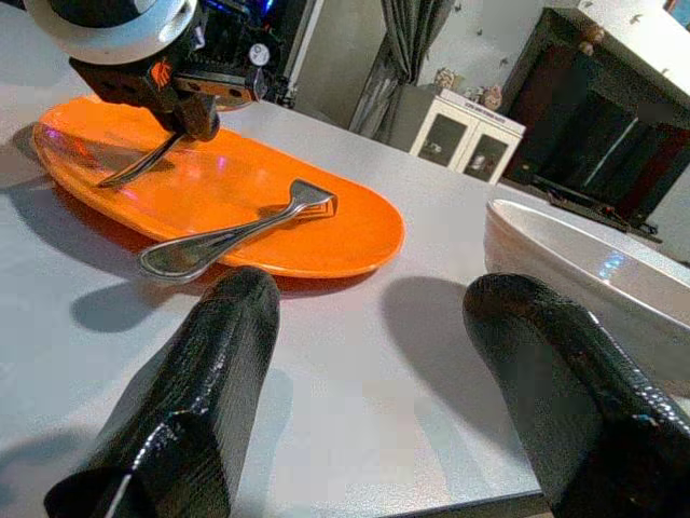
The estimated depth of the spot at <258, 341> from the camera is 8.4 cm.
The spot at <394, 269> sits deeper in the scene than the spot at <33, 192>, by 8.6 cm.
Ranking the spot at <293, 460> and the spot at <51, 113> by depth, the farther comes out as the spot at <51, 113>.
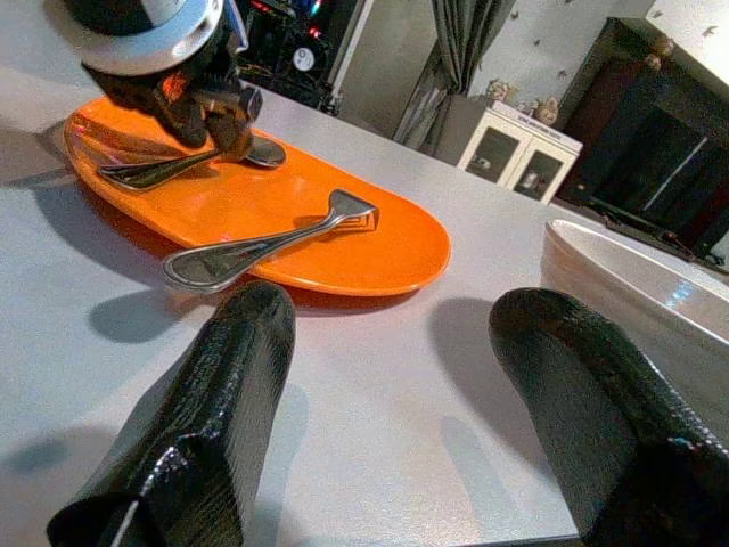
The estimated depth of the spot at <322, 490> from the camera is 11.7 cm.
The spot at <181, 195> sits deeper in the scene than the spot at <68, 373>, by 11.3 cm.
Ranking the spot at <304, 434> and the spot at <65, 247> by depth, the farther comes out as the spot at <65, 247>.
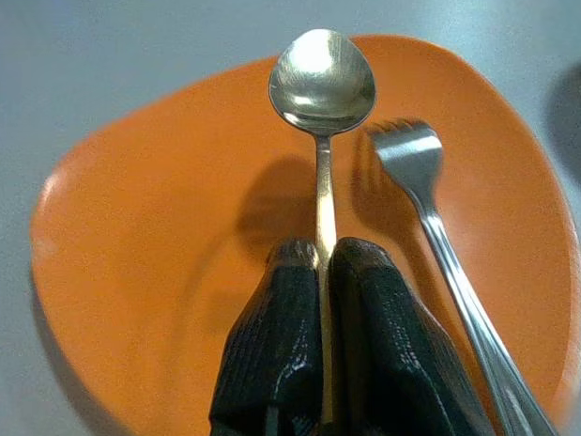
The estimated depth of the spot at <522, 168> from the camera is 15.7 cm.
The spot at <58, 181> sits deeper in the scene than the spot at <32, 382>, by 3.2 cm.
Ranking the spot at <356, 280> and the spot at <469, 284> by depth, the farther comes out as the spot at <469, 284>.
